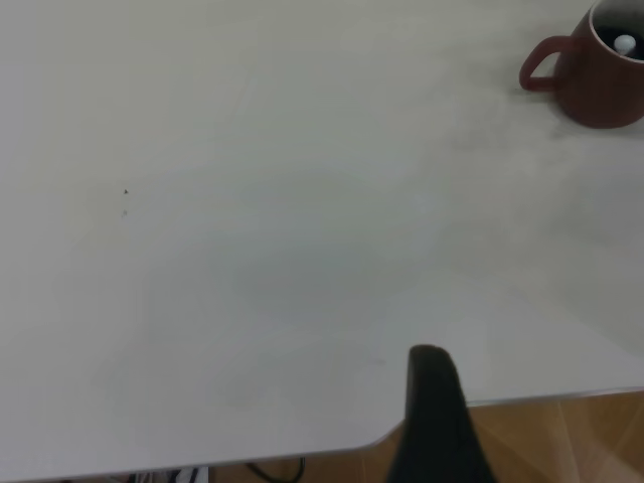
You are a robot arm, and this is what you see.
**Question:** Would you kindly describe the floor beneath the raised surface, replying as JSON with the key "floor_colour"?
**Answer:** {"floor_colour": "brown"}

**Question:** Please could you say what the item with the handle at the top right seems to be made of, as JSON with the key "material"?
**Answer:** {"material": "ceramic"}

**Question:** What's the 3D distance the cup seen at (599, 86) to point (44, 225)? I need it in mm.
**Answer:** distance from the cup seen at (599, 86) to point (44, 225) is roughly 465mm

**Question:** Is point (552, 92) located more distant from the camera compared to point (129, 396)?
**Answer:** yes

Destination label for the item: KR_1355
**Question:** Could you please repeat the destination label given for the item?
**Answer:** It is KR_1355.

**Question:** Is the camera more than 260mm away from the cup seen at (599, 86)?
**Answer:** yes

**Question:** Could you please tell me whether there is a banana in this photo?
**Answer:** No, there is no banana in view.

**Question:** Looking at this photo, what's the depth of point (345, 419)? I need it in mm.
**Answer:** The photo places point (345, 419) at a depth of 443mm.

